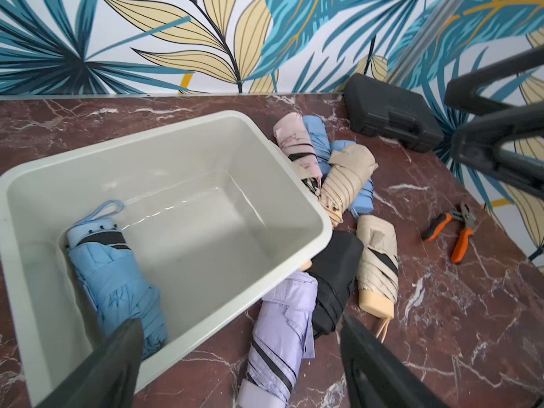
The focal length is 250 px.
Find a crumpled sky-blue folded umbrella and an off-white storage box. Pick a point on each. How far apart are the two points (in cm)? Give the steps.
Crumpled sky-blue folded umbrella: pixel (117, 285), depth ≈ 27.6 cm
Off-white storage box: pixel (192, 149), depth ≈ 34.0 cm
Difference across the image ≈ 17.0 cm
Depth difference = 34.0 − 27.6 = 6.4 cm
Straight-line distance = √(difference across the image² + depth difference²) = √(17.0² + 6.4²) = 18.2 cm
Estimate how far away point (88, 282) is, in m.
0.27
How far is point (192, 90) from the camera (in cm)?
61.2
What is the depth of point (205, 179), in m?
0.41
